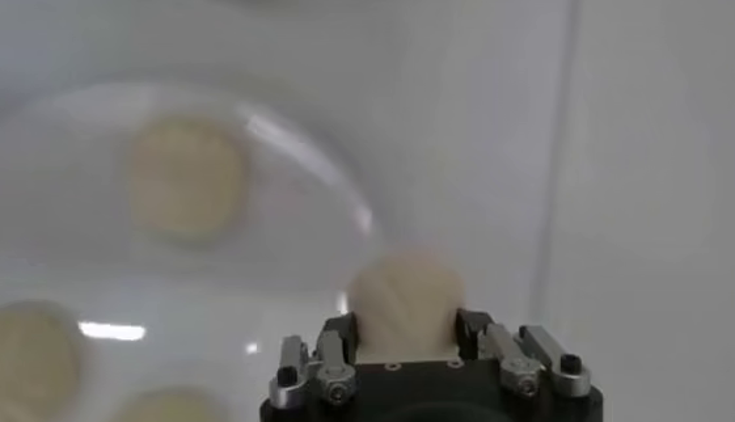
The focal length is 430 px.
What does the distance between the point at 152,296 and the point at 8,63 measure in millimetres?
174

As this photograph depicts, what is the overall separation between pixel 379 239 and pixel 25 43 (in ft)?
0.903

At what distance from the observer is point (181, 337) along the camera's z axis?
307mm

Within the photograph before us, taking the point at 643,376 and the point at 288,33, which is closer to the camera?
the point at 288,33

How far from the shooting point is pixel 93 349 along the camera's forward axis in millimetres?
288

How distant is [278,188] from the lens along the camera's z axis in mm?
332

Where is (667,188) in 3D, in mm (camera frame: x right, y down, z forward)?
(358, -27, 497)

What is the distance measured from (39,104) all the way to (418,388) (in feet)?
0.922

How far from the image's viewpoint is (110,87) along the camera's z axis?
28.5cm

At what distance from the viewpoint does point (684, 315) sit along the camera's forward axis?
0.494m

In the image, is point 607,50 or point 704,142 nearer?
point 607,50

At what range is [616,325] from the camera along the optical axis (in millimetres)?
455

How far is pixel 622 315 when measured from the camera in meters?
0.459

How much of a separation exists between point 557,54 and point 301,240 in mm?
335

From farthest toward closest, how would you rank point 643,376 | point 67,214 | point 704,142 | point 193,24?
point 704,142, point 643,376, point 193,24, point 67,214

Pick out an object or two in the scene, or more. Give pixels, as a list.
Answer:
- held baozi (405, 303)

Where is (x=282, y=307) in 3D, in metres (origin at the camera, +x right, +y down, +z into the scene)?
(-0.065, 0.074, 0.332)

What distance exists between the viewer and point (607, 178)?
46.4 centimetres
